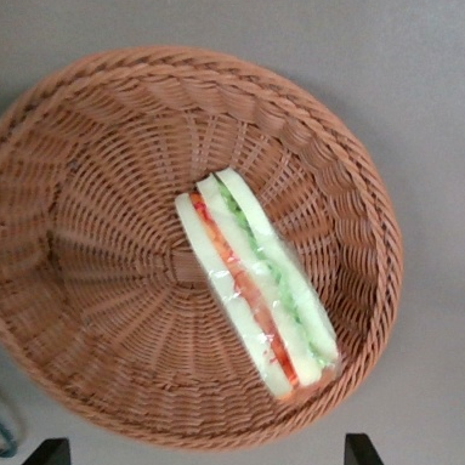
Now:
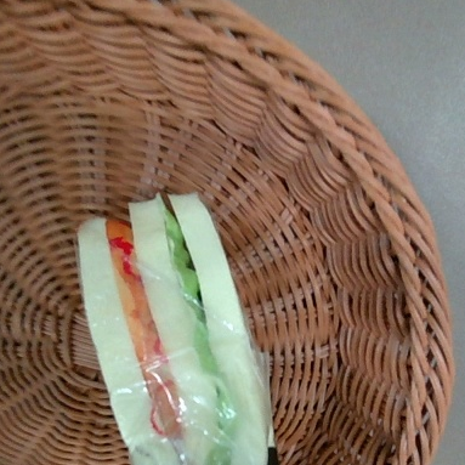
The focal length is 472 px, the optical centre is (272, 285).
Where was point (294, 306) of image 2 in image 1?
[302, 215]
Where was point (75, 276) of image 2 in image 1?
[167, 227]
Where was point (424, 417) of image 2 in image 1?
[390, 263]
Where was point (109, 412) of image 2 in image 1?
[205, 307]
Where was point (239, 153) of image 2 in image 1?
[247, 129]
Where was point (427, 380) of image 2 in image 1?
[387, 242]
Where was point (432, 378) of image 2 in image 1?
[389, 239]
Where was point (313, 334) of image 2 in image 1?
[318, 230]
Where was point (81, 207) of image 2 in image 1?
[162, 184]
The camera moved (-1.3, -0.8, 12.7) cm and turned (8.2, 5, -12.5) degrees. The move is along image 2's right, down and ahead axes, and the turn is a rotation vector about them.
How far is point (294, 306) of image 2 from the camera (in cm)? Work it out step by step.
Match in image 1: (302, 215)
Lens distortion: small
Without the rotation = (302, 215) rotated by (-8.2, -5, 12.5) degrees = (268, 286)
Disparity in x = 268 - 294 = -26 px
Pixels from centre = 268 - 272 = -4 px
Depth = (focal length × move right - pixels from centre × move ahead) / disparity = (472 × (-1.3) - (-4) × 12.7) / (-26) = (-613.6 - (-50.8)) / (-26) = -562.8 / (-26) = 21.6 cm
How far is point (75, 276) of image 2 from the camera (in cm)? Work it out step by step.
Match in image 1: (167, 227)
Lens distortion: small
Without the rotation = (167, 227) rotated by (-8.2, -5, 12.5) degrees = (132, 268)
Disparity in x = 132 - 75 = 57 px
Pixels from centre = 132 - 272 = -140 px
Depth = (focal length × move right - pixels from centre × move ahead) / disparity = (472 × (-1.3) - (-140) × 12.7) / 57 = (-613.6 - (-1778)) / 57 = 1164.4 / 57 = 20.4 cm
